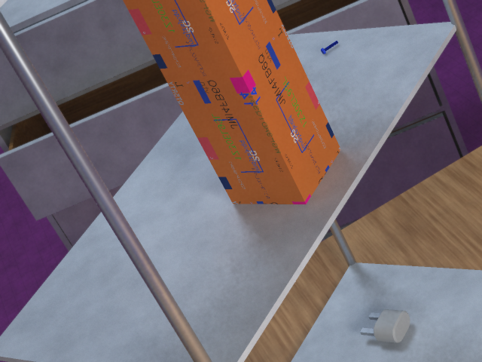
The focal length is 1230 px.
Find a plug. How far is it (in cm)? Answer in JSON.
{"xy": [388, 326], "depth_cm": 125.1}
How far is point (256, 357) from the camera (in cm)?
134.3
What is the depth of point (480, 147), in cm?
147.3
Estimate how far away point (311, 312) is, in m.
1.364
